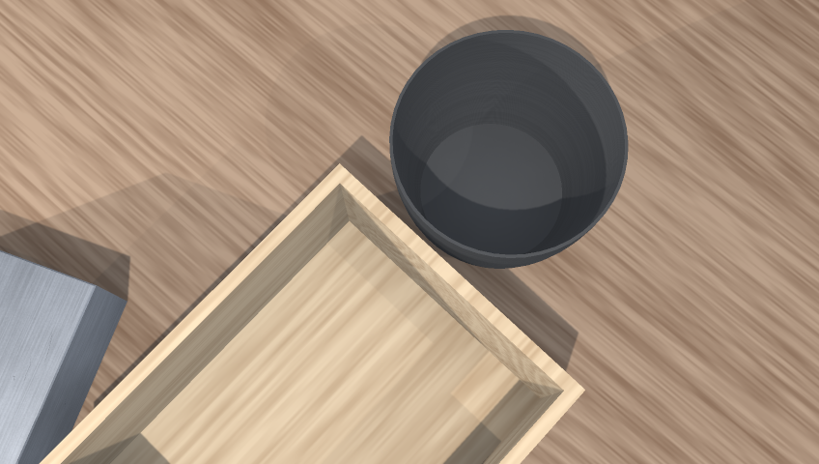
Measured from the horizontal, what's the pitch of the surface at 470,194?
0 deg.
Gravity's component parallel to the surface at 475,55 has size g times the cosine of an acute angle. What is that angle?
4 deg.
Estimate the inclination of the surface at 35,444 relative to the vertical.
0 deg.
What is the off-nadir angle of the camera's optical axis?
13 deg.
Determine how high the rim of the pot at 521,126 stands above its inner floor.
9.9 centimetres.
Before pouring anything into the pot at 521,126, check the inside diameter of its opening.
12.1 centimetres.
